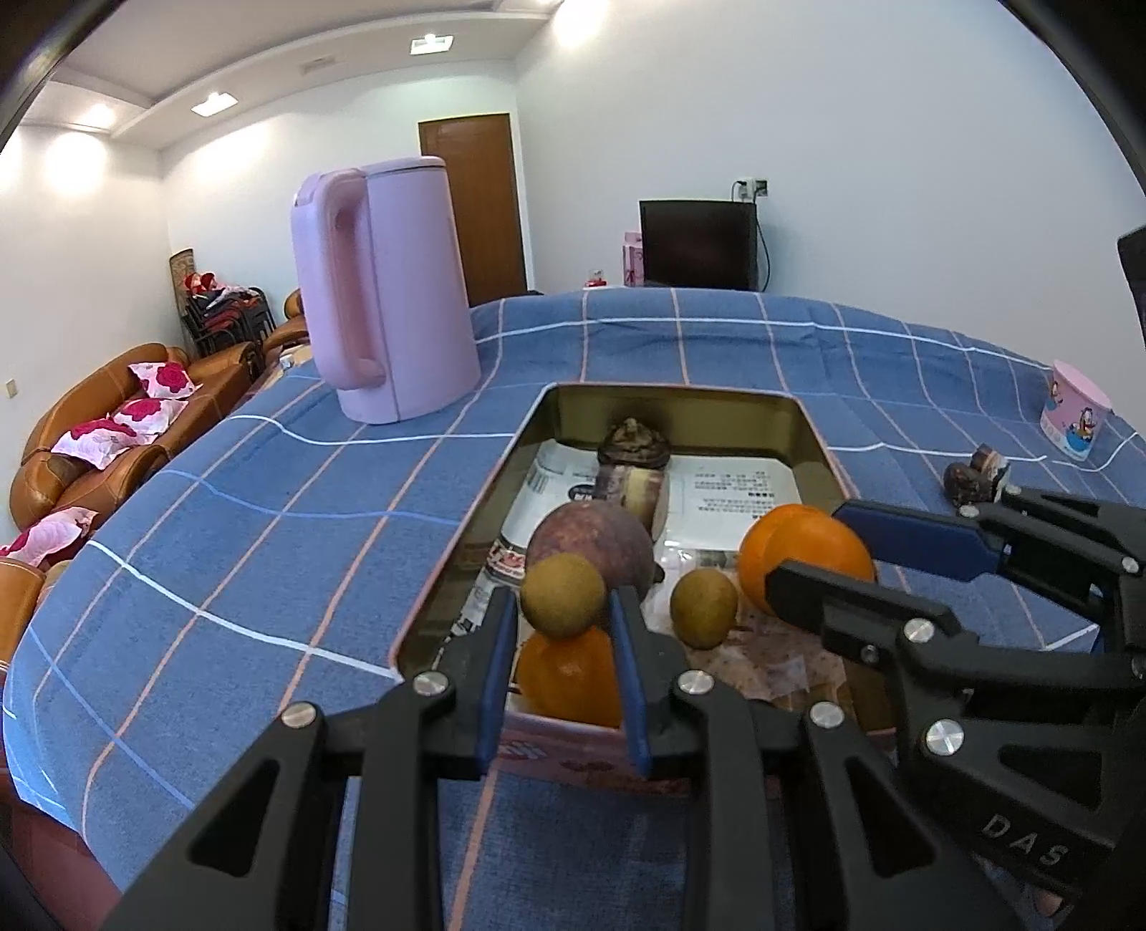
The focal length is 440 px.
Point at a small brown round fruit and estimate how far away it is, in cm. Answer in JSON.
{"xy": [563, 595], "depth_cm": 11.3}
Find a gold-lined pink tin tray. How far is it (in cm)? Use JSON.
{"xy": [809, 440], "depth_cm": 19.8}
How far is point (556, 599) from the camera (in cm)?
11.3
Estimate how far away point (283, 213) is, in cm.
274.9
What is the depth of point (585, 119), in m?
2.150
